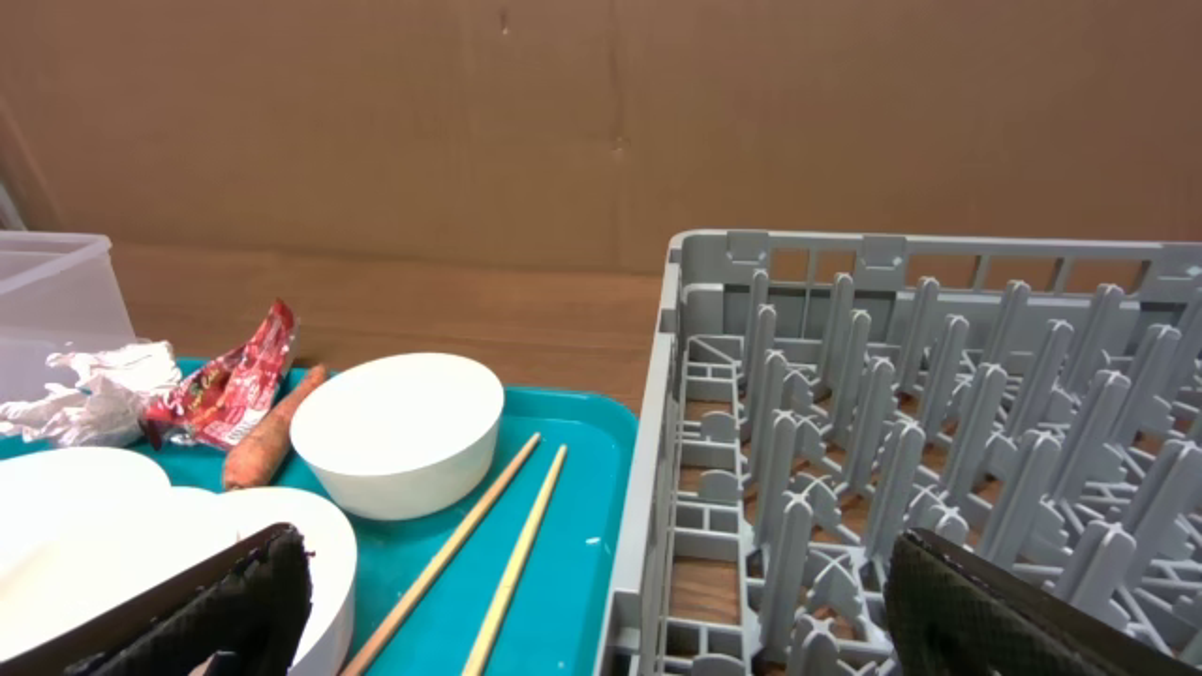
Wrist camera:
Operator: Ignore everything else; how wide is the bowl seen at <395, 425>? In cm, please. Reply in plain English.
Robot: The width across the bowl seen at <395, 425> works out to 11 cm.
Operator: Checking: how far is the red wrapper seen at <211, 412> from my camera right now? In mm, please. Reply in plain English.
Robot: The red wrapper seen at <211, 412> sits 412 mm from the camera.
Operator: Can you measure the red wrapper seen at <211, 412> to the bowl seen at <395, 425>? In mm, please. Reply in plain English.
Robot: The straight-line distance between the red wrapper seen at <211, 412> and the bowl seen at <395, 425> is 137 mm.
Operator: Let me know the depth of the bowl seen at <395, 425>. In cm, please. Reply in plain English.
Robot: Looking through the camera, the bowl seen at <395, 425> is about 39 cm away.
